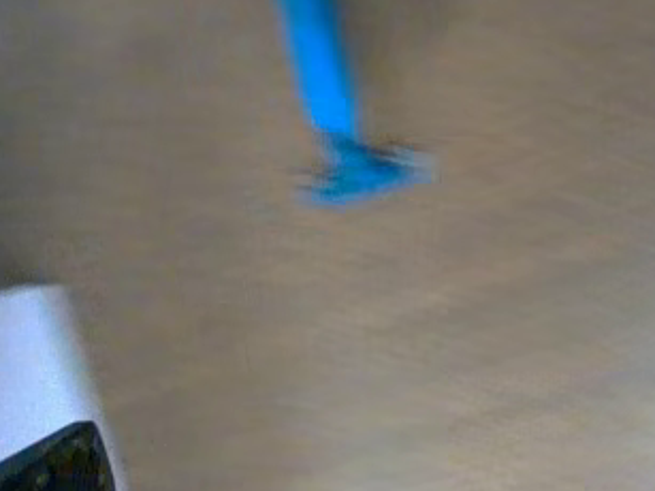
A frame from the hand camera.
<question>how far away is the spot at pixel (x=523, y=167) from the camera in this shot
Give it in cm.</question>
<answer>23.4 cm</answer>
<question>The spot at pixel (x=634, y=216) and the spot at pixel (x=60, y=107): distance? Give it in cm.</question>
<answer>23.7 cm</answer>
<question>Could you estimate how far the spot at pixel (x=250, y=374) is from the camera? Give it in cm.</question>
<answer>29.2 cm</answer>
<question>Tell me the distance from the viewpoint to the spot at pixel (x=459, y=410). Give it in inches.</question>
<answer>10.1 in</answer>
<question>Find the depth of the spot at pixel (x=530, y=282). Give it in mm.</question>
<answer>239 mm</answer>
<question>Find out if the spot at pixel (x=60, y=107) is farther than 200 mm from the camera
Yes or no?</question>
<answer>Yes</answer>
